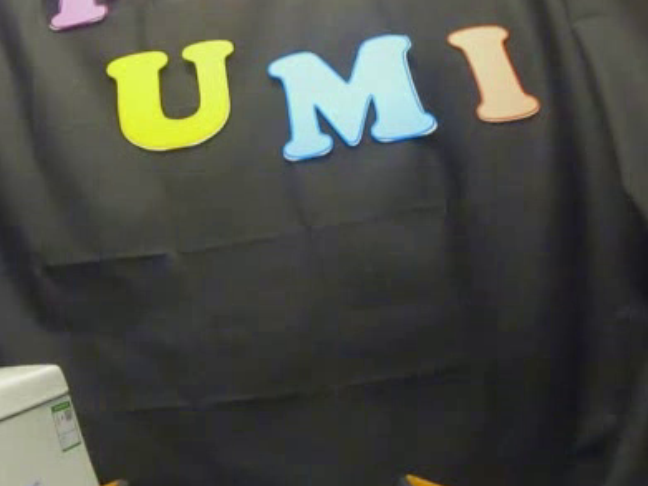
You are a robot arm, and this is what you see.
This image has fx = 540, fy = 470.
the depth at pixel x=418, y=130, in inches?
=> 48.0 in
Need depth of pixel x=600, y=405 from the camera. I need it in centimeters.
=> 108.0 cm
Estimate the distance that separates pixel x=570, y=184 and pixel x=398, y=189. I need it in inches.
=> 16.7 in
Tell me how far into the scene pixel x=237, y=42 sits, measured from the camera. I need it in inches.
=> 49.7 in
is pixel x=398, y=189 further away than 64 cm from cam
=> Yep
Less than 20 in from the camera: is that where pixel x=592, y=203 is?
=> Nope
